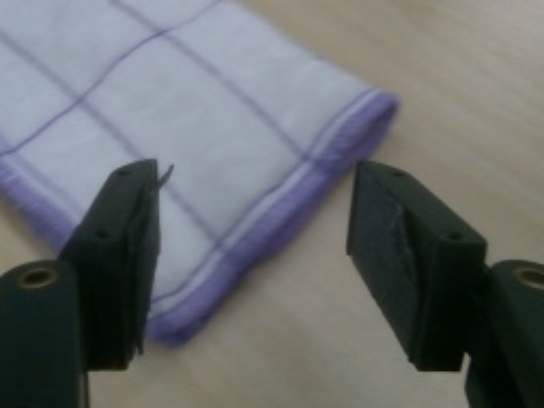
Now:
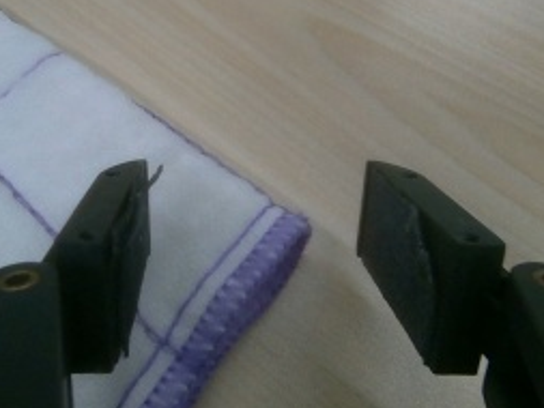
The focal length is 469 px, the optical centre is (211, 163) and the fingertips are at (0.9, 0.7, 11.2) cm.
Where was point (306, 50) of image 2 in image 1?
[391, 14]
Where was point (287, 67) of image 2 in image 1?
[377, 23]
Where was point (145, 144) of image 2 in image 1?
[285, 52]
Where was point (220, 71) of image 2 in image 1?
[329, 24]
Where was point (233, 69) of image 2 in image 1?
[338, 23]
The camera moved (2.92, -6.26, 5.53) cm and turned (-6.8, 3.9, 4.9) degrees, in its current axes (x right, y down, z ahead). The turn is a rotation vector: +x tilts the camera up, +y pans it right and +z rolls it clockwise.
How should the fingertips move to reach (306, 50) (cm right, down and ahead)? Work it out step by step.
Match in image 1: (391, 14)
Lens distortion: small
With the camera's turn undone = (391, 14) rotated by (6.8, -3.9, -4.9) degrees = (347, -60)
Parallax in y = -60 − 50 = -110 px
Pixels from centre = -60 − 163 = -223 px
Depth = (focal length × move down − pixels from centre × move ahead) ÷ parallax = (469 × (-6.26) − (-223) × 5.53) ÷ (-110) = (-2935.94 − (-1233.19)) ÷ (-110) = -1702.75 ÷ (-110) = 15.5 cm
Right of the camera = (x − centre x) × depth ÷ focal length = (306 − 211) × 15.5 ÷ 469 = 3.1 cm
Down from the camera = (y − centre y) × depth ÷ focal length = (50 − 163) × 15.5 ÷ 469 = -3.7 cm
Offset = (right, down, depth) − fingertips = (3.1, -3.7, 15.5) − (0.9, 0.7, 11.2) = (2.2, -4.4, 4.3) cm
Is that point where the fingertips would close? no
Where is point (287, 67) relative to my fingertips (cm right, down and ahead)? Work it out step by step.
Match in image 1: (377, 23)
Lens distortion: small
With the camera's turn undone = (377, 23) rotated by (6.8, -3.9, -4.9) degrees = (333, -49)
Parallax in y = -49 − 67 = -116 px
Pixels from centre = -49 − 163 = -212 px
Depth = (focal length × move down − pixels from centre × move ahead) ÷ parallax = (469 × (-6.26) − (-212) × 5.53) ÷ (-116) = (-2935.94 − (-1172.36)) ÷ (-116) = -1763.58 ÷ (-116) = 15.2 cm
Right of the camera = (x − centre x) × depth ÷ focal length = (287 − 211) × 15.2 ÷ 469 = 2.5 cm
Down from the camera = (y − centre y) × depth ÷ focal length = (67 − 163) × 15.2 ÷ 469 = -3.1 cm
Offset = (right, down, depth) − fingertips = (2.5, -3.1, 15.2) − (0.9, 0.7, 11.2) = (1.6, -3.8, 4.0) cm
Is that point where the fingertips would close? no
